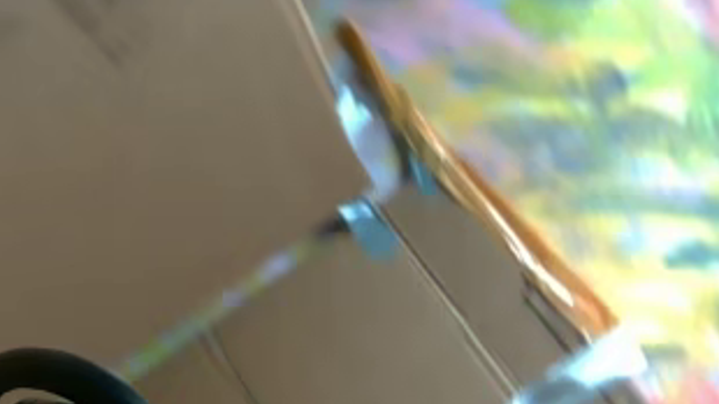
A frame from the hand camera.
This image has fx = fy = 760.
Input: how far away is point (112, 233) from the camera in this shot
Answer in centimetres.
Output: 74.0 centimetres
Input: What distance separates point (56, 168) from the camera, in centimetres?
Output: 60.1 centimetres
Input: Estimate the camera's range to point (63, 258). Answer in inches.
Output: 28.5 inches
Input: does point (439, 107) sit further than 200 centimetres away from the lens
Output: No
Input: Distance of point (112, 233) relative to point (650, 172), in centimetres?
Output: 70.6 centimetres
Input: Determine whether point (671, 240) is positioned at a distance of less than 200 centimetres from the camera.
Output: Yes
